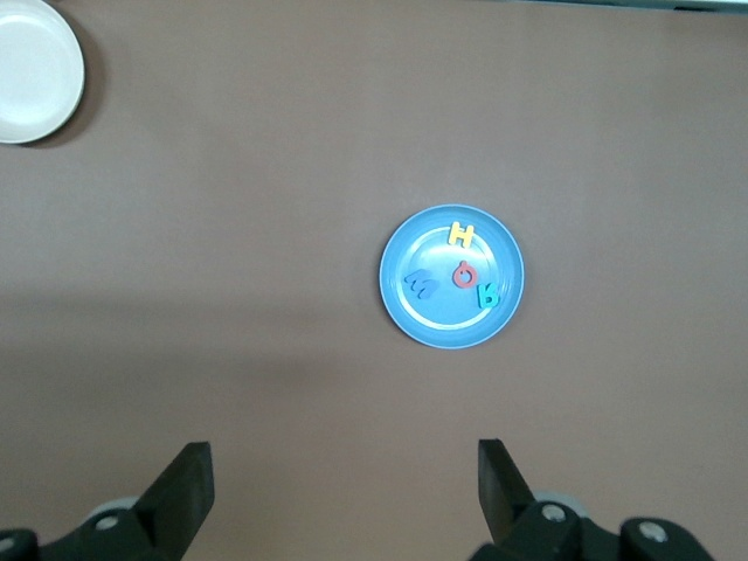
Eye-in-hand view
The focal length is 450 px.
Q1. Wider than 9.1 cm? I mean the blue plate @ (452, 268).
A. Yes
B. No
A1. A. Yes

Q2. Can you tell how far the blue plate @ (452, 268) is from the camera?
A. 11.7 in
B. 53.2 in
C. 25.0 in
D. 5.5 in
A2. C. 25.0 in

